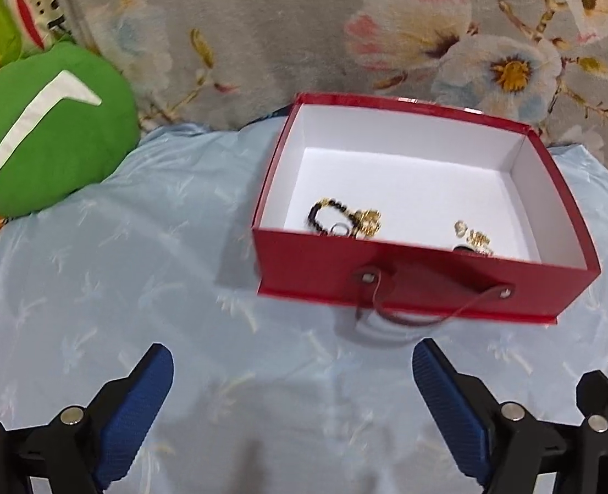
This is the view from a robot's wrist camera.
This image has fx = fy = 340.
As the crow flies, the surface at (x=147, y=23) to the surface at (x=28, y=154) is 11 inches.
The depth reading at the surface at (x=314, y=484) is 8 inches.
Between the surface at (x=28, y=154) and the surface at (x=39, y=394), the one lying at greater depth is the surface at (x=28, y=154).
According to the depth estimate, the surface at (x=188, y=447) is 8 inches from the camera.
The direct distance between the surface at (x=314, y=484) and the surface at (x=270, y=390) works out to 3 inches.
